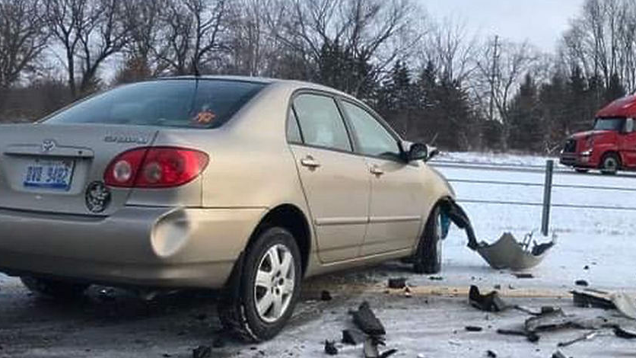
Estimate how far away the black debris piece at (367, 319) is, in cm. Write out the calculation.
Endpoints: (360, 302), (382, 336)
Real span ≈ 25.8 cm
Span in pixels = √((382 − 360)² + (336 − 302)²) = 40 px
Focal length ≈ 770 px
Distance from the camera = focal length × real span / span in pixels = 770 × 25.8 / 40 = 496.6 cm
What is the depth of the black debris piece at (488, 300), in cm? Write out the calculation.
Endpoints: (468, 295), (508, 306)
Real span ≈ 31.0 cm
Span in pixels = √((508 − 468)² + (306 − 295)²) = 41 px
Distance from the camera = focal length × real span / span in pixels = 770 × 31.0 / 41 = 582.2 cm
